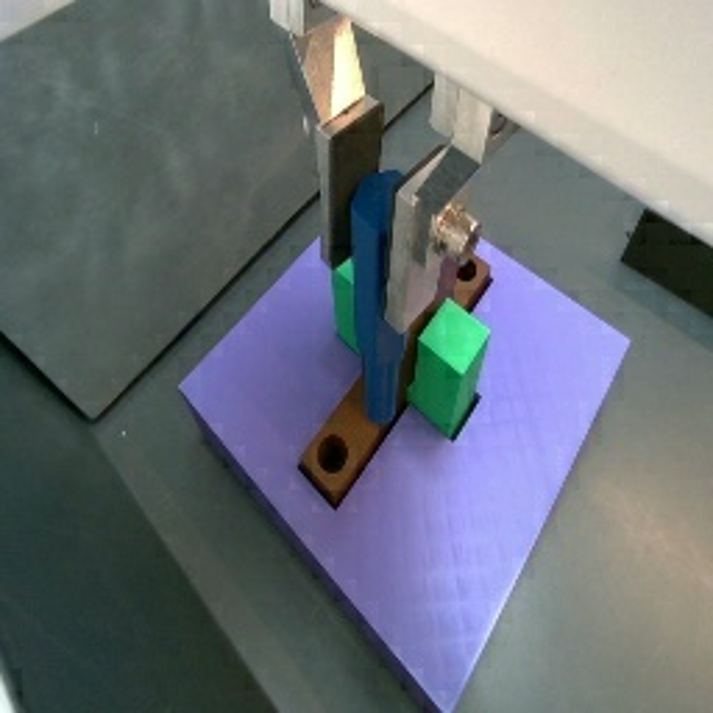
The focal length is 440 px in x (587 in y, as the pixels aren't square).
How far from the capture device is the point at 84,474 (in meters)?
0.30

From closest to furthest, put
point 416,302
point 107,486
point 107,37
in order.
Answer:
point 416,302 < point 107,486 < point 107,37

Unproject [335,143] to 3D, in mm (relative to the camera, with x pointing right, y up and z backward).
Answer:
(-4, 47, -127)

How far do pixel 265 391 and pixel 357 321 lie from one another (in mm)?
150

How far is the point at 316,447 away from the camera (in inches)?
10.79

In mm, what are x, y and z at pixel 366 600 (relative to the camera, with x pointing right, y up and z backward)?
(10, -100, -242)

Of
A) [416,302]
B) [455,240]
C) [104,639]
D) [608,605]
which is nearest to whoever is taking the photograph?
[455,240]

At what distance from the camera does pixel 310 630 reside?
0.935 feet

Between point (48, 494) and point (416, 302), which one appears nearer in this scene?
point (416, 302)

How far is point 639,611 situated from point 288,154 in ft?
1.34

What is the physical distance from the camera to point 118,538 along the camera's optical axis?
10.71 inches

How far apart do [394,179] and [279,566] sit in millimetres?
231

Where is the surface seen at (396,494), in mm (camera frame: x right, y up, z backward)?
(30, -62, -267)

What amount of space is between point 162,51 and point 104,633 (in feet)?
1.15

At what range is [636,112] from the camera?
0.06 meters

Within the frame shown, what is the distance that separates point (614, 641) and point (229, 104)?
445mm

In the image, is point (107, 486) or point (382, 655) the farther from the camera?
point (107, 486)

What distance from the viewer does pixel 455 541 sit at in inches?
9.97

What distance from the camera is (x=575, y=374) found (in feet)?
0.98

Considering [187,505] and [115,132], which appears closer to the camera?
[187,505]

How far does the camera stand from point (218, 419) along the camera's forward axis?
0.30 metres

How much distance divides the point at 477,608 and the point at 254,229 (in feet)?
1.04

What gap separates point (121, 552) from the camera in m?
0.26
